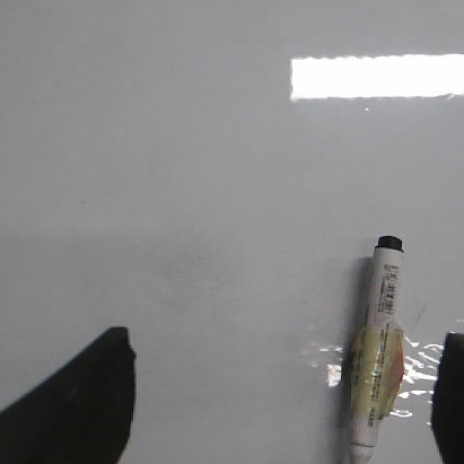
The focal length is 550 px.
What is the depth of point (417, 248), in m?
0.322
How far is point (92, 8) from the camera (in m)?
0.332
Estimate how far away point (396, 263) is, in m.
0.291
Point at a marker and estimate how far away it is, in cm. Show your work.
Pixel: (378, 362)
Opposite edges: (375, 447), (380, 237)
Span in the image = sqrt((380 - 375)^2 + (447 - 237)^2) = 210 px
Physical span: about 10.5 cm
Distance = focal length * physical span / span in the image = 550 * 10.5 / 210 = 27.5 cm
